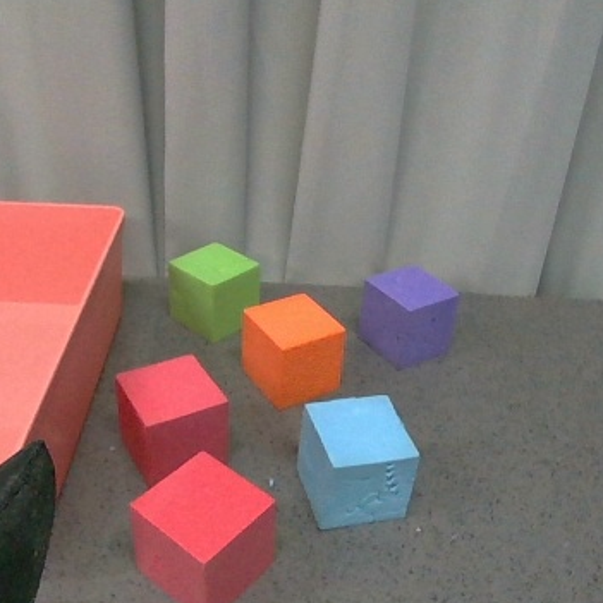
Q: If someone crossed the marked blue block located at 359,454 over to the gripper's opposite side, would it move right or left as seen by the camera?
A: left
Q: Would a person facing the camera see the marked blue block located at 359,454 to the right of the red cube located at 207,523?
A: no
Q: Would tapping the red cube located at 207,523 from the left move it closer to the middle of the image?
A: yes
